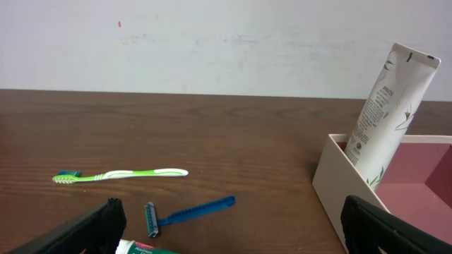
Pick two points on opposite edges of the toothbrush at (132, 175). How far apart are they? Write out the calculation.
True size: about 19.2 cm
Edges: (53, 177), (187, 174)
Size in the image = sqrt((187 - 53)^2 + (177 - 174)^2) = 134 px
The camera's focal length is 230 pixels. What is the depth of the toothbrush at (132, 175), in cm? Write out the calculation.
Distance from the camera = focal length * true size / size in the image = 230 * 19.2 / 134 = 33.0 cm
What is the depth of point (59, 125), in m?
0.447
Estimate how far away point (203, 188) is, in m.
0.332
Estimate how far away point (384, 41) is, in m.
0.575
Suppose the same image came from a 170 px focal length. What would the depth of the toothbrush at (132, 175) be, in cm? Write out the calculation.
Distance from the camera = focal length * true size / size in the image = 170 * 19.2 / 134 = 24.4 cm
